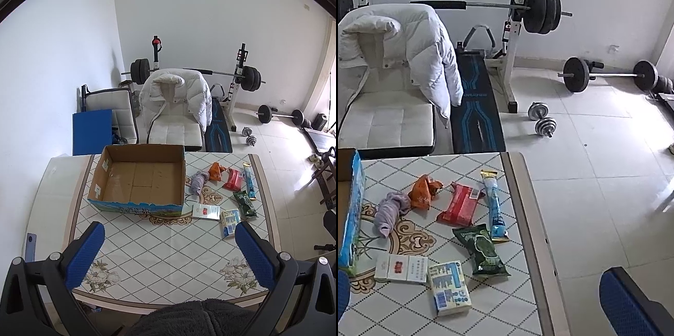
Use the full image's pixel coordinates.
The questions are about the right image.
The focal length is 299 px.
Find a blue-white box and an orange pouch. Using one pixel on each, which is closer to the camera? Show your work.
Blue-white box: pixel (448, 287), depth ≈ 52.3 cm
Orange pouch: pixel (424, 192), depth ≈ 64.8 cm
Compare the depths: 52.3 < 64.8
Closer: blue-white box
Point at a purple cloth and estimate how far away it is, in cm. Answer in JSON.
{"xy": [392, 211], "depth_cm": 61.8}
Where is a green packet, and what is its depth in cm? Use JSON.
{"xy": [484, 249], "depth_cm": 58.3}
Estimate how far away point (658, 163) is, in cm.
187.4
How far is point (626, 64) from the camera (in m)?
2.483
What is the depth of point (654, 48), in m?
2.319
